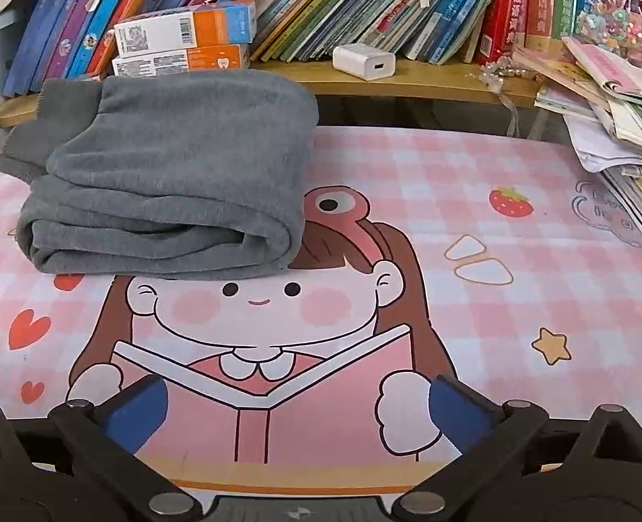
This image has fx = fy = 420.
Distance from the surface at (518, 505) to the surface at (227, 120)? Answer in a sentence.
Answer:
In the real scene, the surface at (227, 120) and the surface at (518, 505) are separated by 28.6 cm, point to point.
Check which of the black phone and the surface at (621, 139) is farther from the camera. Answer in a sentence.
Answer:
I can't answer that: there isn't a black phone in the photo.
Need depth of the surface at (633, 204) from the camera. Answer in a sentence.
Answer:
The range from the camera to the surface at (633, 204) is 30.6 cm.
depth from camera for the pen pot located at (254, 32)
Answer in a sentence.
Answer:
I don't see a pen pot.
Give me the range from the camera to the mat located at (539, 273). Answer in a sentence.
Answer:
Measured from the camera, the mat located at (539, 273) is 26.2 cm away.
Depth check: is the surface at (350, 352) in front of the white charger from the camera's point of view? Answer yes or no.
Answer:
Yes.
